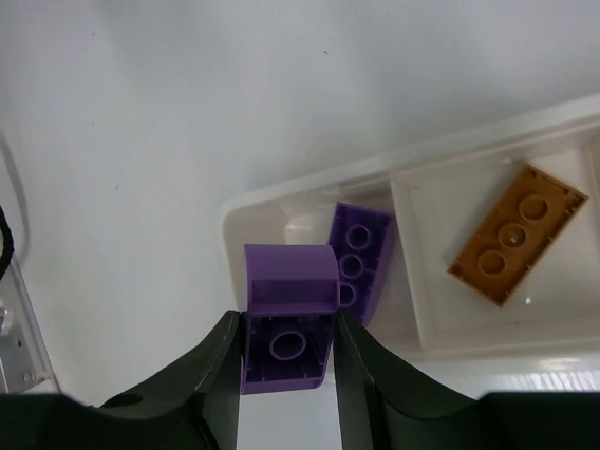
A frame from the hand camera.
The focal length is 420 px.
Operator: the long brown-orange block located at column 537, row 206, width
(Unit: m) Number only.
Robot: 0.03
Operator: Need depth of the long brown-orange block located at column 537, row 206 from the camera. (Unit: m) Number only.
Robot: 0.20
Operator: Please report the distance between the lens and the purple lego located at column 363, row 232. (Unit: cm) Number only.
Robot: 22
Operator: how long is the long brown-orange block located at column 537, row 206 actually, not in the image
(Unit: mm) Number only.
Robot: 62
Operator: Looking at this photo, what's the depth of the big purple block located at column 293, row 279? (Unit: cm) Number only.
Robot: 13
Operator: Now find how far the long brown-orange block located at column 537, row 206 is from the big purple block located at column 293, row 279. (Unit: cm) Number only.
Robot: 14
